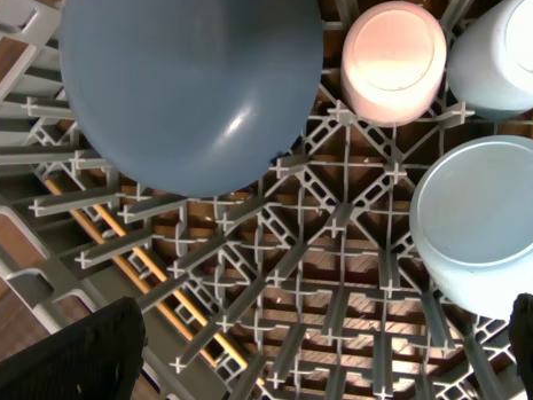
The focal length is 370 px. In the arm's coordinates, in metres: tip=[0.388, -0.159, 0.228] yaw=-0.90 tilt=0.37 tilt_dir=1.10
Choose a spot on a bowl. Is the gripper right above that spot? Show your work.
Bowl: at (190, 62)
Spot straight below the gripper: (362, 209)
Error right in the image ≈ -0.098 m
Error up in the image ≈ 0.099 m
Image right, in the arm's axes = (cos(yaw), sin(yaw)) = (cos(-0.90), sin(-0.90)) = (0.622, -0.783)
Image up, in the arm's axes = (-sin(yaw), cos(yaw)) = (0.783, 0.622)
Move = error right × image right + error up × image up = -0.098 × (0.622, -0.783) + 0.099 × (0.783, 0.622) = (0.017, 0.138) m
Goal = tip + move = (0.388, -0.159) + (0.017, 0.138) = (0.405, -0.021) m
Length of the move = √(0.017² + 0.138²) = 0.139 m
Lined up (within 0.02 m)? 0.139 ≥ 0.02, so no
